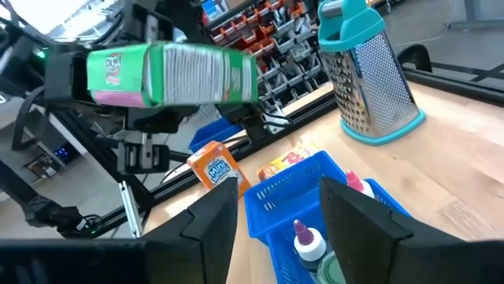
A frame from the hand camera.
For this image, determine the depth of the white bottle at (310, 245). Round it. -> 23 cm
